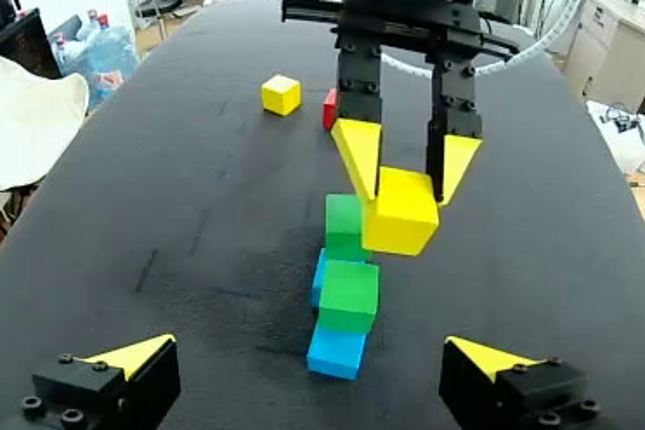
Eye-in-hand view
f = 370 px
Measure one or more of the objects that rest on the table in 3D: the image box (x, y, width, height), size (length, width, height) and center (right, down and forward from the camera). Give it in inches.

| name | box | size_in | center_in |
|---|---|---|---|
| blue cube | [307, 326, 61, 54] | [1.2, 0.9, 1.2] | [0.3, 3.4, 8.3] |

